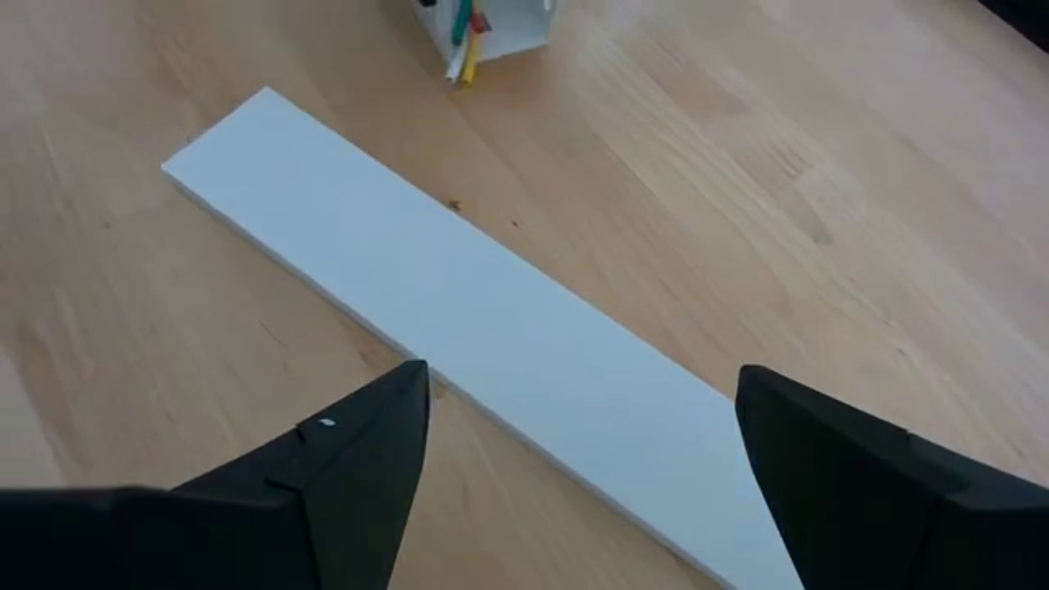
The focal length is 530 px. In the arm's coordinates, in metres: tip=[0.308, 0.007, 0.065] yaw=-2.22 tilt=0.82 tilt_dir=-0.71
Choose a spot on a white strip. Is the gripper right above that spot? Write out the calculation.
White strip: at (620, 415)
Where the gripper would land: (548, 450)
Error right in the image ≈ 0.025 m
Error up in the image ≈ 0.012 m
Image right, in the arm's axes = (cos(yaw), sin(yaw)) = (cos(-2.22), sin(-2.22)) = (-0.605, -0.797)
Image up, in the arm's axes = (-sin(yaw), cos(yaw)) = (0.797, -0.605)
Move = error right × image right + error up × image up = 0.025 × (-0.605, -0.797) + 0.012 × (0.797, -0.605) = (-0.006, -0.027) m
Goal = tip + move = (0.308, 0.007) + (-0.006, -0.027) = (0.302, -0.020) m
Distance to move = √((-0.006)² + (-0.027)²) = 0.028 m
Lined up (within 0.02 m)? 0.028 ≥ 0.02, so no
